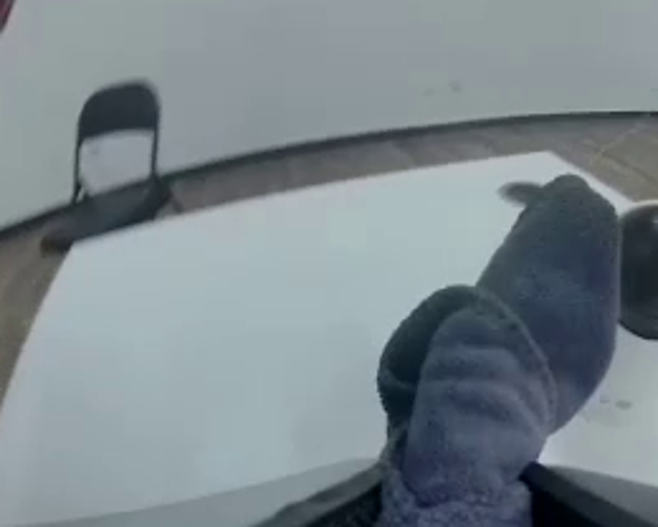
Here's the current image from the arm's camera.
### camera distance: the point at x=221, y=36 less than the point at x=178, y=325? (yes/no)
No

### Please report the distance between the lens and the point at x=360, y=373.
21.2 cm

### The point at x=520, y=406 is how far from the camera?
7.7 cm

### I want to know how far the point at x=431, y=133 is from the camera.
267.9 cm

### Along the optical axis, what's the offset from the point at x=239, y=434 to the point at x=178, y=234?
18.0 cm

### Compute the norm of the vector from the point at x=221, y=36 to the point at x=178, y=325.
240.6 cm

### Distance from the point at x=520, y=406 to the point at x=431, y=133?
286.8 cm

